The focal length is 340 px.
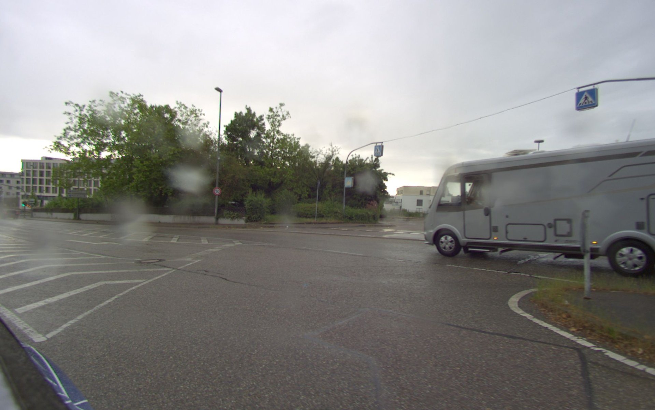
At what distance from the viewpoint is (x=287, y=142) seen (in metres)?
33.4

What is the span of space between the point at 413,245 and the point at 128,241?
13118 millimetres

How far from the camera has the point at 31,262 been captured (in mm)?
9774

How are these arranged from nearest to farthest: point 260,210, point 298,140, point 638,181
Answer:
1. point 638,181
2. point 260,210
3. point 298,140

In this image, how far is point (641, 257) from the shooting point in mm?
6430

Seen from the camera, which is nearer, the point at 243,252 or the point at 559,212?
the point at 559,212

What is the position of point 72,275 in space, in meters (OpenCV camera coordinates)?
(-5.59, 1.56, 7.61)

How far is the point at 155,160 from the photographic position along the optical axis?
3296 cm

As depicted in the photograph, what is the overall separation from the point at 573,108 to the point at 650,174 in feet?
6.01

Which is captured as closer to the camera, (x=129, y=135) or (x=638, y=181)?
(x=638, y=181)

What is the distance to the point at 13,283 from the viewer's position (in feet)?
23.1

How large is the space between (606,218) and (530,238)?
1.47m

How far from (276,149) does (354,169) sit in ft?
25.5

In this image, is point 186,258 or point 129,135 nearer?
point 186,258

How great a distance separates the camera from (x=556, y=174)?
7.52 meters

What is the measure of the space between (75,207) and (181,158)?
2560 cm

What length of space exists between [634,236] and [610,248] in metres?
0.43

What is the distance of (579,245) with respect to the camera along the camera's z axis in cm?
723

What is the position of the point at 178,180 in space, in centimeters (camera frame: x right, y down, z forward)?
(-1435, -227, 3403)

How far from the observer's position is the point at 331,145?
31685mm

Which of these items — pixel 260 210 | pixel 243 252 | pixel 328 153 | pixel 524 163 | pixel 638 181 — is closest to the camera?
pixel 638 181

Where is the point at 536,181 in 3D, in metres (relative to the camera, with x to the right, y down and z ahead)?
(4.98, -0.49, 7.92)

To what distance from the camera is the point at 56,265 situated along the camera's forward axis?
29.8 feet
